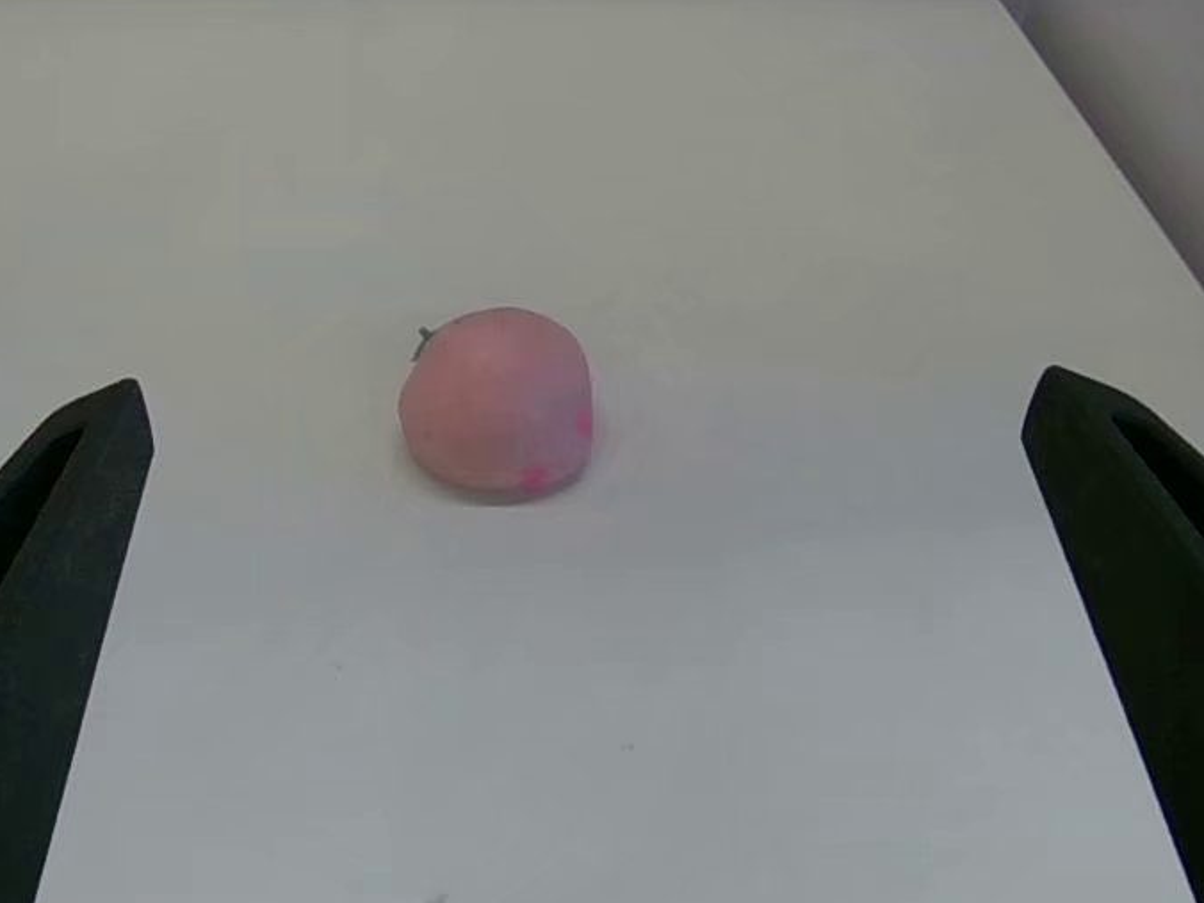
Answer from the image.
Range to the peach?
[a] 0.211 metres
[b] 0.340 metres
[b]
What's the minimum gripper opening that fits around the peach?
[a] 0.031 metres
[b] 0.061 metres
[b]
